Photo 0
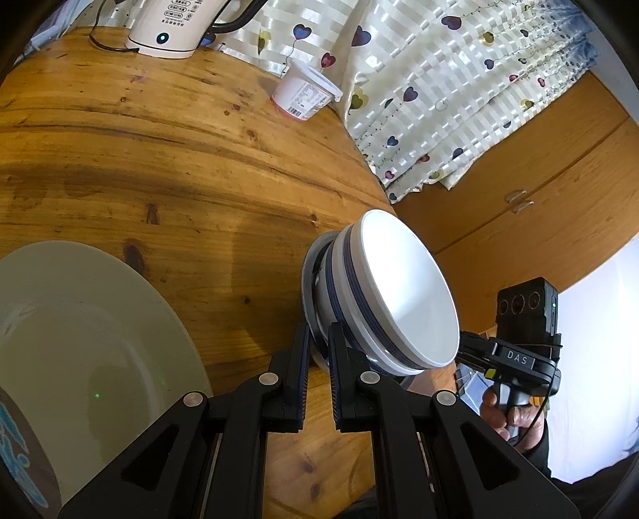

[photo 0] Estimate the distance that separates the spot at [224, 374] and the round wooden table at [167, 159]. roughly 181 mm
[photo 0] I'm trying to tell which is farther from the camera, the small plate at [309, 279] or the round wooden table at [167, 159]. The round wooden table, it's more distant.
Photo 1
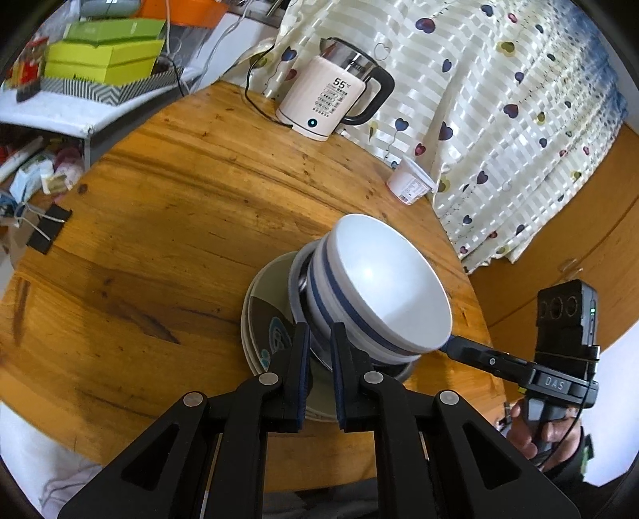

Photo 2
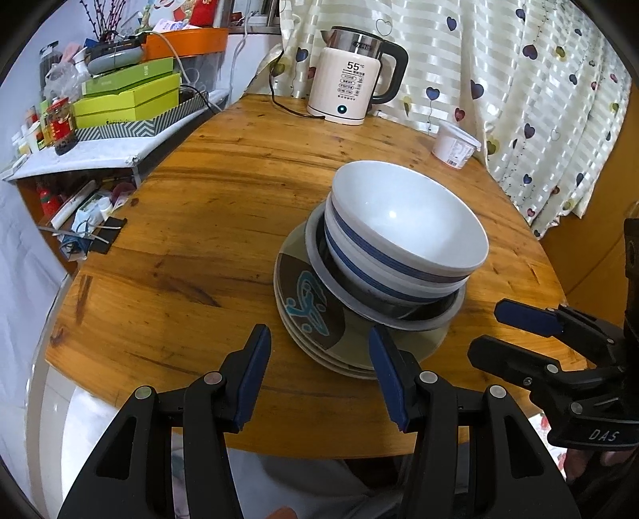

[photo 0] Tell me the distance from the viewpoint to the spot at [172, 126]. It's about 188 mm away.
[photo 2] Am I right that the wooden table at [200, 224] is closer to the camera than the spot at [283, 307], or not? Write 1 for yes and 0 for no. 0
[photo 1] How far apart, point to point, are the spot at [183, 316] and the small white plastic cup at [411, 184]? Estimated: 546 mm.
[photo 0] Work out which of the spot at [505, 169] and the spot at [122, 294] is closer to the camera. The nearer one is the spot at [122, 294].
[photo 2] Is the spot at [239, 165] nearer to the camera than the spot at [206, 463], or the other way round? The spot at [206, 463], it seems.
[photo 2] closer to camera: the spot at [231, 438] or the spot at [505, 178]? Closer: the spot at [231, 438]
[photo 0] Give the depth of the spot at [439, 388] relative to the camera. The spot at [439, 388] sits about 297 mm away.
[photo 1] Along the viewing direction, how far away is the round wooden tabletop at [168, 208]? Somewhere near 202 mm.
